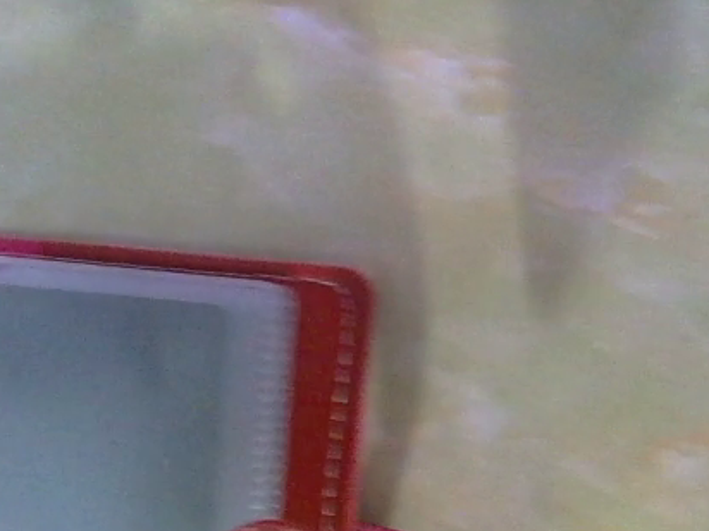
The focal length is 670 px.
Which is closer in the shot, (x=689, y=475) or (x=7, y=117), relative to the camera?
(x=689, y=475)

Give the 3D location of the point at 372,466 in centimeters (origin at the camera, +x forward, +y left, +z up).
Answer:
(10.8, -0.3, -3.3)

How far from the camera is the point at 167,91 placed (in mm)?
117

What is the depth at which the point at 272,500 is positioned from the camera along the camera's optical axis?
0.11 metres

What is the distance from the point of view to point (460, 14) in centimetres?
11.0

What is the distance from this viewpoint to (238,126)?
4.51 inches

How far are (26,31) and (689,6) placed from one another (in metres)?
0.11

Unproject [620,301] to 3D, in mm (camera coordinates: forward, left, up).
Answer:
(103, -41, -6)

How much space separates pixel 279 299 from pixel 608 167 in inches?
2.22

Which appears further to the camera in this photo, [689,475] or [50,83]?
[50,83]

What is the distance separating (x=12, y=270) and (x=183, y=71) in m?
0.04

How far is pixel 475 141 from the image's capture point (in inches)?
4.27

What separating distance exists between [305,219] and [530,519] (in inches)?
2.38

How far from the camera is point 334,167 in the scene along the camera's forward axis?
0.11 m

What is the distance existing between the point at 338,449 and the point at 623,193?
0.06 m

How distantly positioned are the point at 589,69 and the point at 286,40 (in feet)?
0.16

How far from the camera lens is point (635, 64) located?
0.346ft

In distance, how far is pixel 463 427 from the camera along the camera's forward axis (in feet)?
0.35

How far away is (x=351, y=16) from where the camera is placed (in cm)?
11.3

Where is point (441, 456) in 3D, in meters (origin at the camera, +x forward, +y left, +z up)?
(0.106, -0.014, -0.031)
